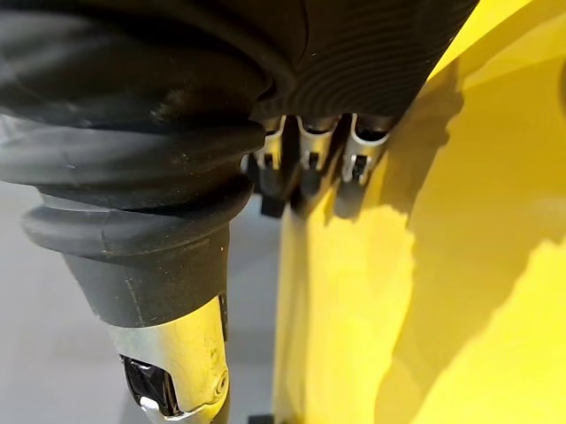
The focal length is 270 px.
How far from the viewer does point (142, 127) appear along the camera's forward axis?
46 mm

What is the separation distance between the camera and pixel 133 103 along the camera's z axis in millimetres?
42

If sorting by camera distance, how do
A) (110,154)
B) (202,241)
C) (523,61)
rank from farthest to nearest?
(523,61)
(202,241)
(110,154)

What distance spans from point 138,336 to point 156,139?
5.4 cm

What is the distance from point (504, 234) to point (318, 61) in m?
0.086

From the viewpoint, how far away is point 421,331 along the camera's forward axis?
0.393 ft

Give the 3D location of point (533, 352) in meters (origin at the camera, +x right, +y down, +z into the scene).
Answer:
(0.080, 0.041, 0.082)

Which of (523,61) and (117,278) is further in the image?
(523,61)

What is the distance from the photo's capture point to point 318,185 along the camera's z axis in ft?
0.535

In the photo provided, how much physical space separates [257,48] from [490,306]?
0.111 metres

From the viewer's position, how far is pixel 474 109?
4.22 inches

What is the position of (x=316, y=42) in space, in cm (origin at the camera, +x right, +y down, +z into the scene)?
(1.0, -4.4, 6.5)

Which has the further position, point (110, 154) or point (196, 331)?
point (196, 331)

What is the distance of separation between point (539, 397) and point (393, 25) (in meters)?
0.113

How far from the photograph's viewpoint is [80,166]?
0.148 feet

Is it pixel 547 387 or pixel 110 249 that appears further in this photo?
pixel 547 387

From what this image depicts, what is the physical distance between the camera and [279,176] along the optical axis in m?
0.152

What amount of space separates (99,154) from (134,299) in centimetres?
3.7

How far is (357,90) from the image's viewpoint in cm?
8.3

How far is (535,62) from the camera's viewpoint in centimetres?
9.0

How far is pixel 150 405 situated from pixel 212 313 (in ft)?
0.116

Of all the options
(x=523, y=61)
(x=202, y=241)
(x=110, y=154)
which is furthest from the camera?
(x=523, y=61)

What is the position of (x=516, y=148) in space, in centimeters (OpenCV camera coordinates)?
(8.4, -2.6, 9.2)
